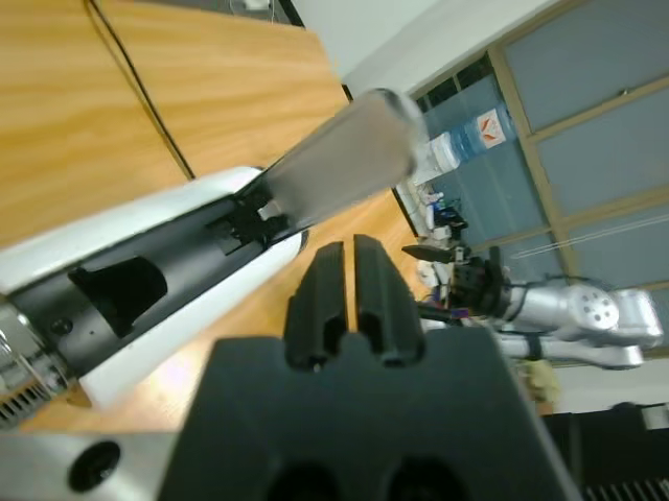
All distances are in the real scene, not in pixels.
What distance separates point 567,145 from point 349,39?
170.4cm

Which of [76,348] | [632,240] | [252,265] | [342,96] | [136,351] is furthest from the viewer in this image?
[632,240]

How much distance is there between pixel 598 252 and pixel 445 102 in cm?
168.9

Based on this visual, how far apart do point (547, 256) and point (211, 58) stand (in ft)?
9.481

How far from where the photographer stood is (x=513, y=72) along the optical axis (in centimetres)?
211.0

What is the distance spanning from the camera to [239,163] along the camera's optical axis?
52.6cm

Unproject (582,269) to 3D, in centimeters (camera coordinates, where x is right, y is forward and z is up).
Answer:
(200.3, 256.0, 0.7)

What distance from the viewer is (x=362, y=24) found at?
2.059m

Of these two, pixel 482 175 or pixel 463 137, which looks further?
pixel 482 175

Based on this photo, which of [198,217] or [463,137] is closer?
[198,217]

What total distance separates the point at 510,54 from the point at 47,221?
8.786 feet

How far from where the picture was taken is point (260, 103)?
59.9 centimetres

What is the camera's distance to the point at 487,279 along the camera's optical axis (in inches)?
17.01

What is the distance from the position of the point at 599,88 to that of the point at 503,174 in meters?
0.762

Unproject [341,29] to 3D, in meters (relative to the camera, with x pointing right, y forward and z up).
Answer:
(0.000, 2.120, 1.657)

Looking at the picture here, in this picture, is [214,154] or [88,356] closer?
[88,356]

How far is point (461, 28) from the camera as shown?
1901 millimetres

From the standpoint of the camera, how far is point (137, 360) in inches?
6.56

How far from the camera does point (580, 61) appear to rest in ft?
6.354

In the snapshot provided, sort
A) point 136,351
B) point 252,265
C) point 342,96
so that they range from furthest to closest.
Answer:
point 342,96 > point 252,265 > point 136,351

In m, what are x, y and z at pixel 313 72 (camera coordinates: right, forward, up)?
(-0.070, 0.765, 0.490)

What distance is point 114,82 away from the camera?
0.393 m

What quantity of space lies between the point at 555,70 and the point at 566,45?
0.145 metres
